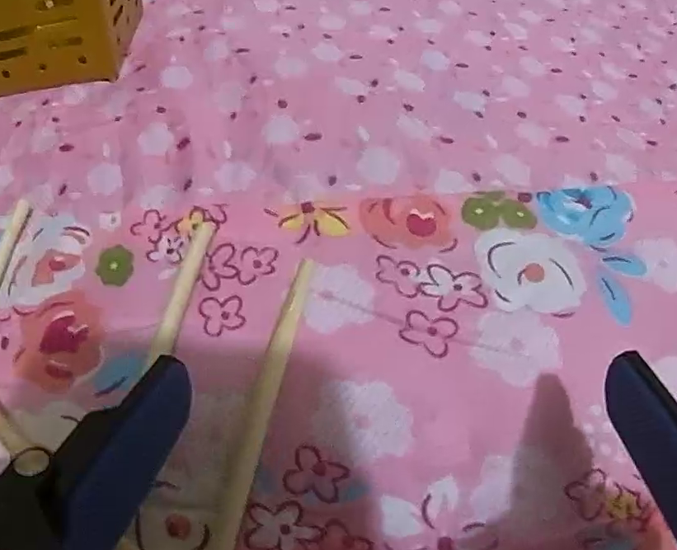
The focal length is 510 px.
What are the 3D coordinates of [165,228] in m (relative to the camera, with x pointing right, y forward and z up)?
(-0.058, 0.162, 0.014)

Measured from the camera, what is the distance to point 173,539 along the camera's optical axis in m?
0.109

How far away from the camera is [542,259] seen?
158 millimetres

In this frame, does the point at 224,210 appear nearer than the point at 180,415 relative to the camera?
No

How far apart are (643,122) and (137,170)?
0.229 metres

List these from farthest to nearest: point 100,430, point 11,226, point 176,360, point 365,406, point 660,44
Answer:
point 660,44 > point 11,226 > point 365,406 > point 176,360 > point 100,430

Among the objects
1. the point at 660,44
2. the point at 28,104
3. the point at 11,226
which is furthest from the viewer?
the point at 660,44

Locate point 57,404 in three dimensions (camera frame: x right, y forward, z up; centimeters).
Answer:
(-8.1, 12.7, -3.9)

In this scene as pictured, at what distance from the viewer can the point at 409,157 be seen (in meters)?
0.184

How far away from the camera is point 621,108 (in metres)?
0.214

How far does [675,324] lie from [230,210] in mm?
155

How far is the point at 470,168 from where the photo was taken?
0.182m

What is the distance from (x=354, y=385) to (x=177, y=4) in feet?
0.780

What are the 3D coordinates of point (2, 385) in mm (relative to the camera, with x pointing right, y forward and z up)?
(-102, 127, -37)

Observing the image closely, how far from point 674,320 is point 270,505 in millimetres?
138

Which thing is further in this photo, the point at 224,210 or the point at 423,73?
the point at 423,73

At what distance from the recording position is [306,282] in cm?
15.2

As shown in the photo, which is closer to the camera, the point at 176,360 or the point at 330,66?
the point at 176,360

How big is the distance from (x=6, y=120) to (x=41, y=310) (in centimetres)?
11.3

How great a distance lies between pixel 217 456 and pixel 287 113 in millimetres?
133

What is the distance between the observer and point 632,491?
114 millimetres

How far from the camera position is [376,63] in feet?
0.719

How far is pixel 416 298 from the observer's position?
150 mm
